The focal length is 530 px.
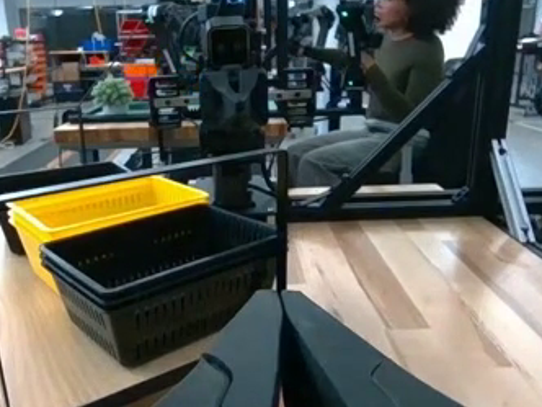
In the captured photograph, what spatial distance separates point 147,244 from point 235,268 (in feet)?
0.340

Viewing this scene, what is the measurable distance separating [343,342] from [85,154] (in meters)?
1.777

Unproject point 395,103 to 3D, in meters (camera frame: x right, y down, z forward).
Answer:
(0.429, -0.344, 1.877)

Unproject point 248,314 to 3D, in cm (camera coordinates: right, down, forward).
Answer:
(-0.4, 1.9, 9.0)

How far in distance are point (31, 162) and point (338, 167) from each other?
3.522 meters

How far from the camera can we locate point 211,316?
1.224ft

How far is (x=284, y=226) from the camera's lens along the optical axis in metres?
0.381

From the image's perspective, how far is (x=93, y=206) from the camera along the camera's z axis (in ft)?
1.670

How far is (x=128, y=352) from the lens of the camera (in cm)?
33.5

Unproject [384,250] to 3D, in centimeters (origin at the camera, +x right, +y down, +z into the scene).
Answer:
(13.7, 5.8, 65.1)

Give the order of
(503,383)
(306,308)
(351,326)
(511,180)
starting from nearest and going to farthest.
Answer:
1. (306,308)
2. (503,383)
3. (351,326)
4. (511,180)

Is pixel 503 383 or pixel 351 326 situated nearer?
pixel 503 383

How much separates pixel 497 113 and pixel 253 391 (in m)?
0.754

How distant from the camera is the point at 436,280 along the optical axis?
1.871 feet

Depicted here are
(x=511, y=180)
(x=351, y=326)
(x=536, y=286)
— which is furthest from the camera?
(x=511, y=180)

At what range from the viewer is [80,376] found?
331 millimetres

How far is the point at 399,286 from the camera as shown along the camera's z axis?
1.829ft

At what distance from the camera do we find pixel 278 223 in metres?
0.382

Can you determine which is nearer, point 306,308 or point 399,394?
point 399,394

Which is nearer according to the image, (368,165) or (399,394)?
(399,394)

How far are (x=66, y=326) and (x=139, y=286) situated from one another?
0.115m

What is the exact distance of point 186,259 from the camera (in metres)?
0.455

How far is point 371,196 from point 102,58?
185.20 inches
